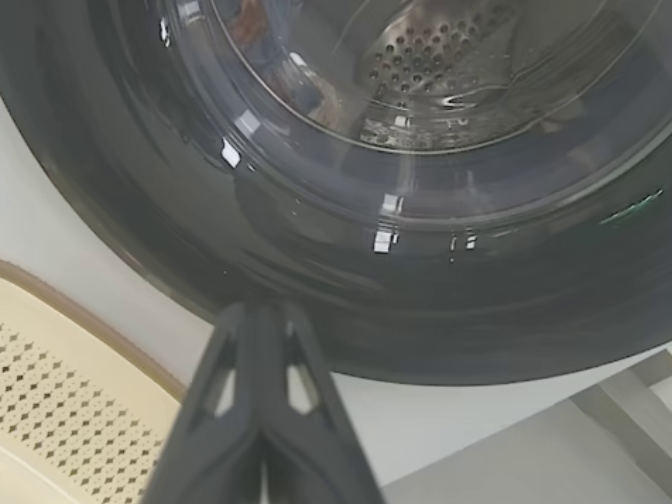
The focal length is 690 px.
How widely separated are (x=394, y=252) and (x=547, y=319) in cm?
10.0

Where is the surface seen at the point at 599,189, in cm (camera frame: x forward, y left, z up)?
(39.9, -14.9, 3.5)

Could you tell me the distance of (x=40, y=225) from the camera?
1.536 feet

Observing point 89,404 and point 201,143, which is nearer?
point 201,143

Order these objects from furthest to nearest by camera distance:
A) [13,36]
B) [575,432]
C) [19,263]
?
1. [575,432]
2. [19,263]
3. [13,36]

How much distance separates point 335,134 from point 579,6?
0.495 ft

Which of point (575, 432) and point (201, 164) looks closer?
point (201, 164)

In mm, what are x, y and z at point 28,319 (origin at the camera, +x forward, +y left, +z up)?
(482, 221, -50)

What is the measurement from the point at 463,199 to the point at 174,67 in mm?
190

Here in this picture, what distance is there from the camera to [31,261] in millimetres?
487

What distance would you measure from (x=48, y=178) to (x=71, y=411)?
194 millimetres

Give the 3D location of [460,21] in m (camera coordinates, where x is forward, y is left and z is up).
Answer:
(0.379, -0.069, 0.126)

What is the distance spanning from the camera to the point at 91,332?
0.49 meters

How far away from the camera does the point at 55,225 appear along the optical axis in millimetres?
467

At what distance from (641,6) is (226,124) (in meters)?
0.23

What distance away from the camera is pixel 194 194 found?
1.348 feet

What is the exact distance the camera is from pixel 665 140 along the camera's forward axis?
0.38 metres

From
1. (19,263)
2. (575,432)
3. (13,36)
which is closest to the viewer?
(13,36)

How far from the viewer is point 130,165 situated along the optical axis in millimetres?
398

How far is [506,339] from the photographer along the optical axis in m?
0.44

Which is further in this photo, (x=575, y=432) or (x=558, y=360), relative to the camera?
(x=575, y=432)

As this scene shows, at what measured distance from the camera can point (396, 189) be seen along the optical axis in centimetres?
43.4

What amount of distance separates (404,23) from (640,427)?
1.56 metres
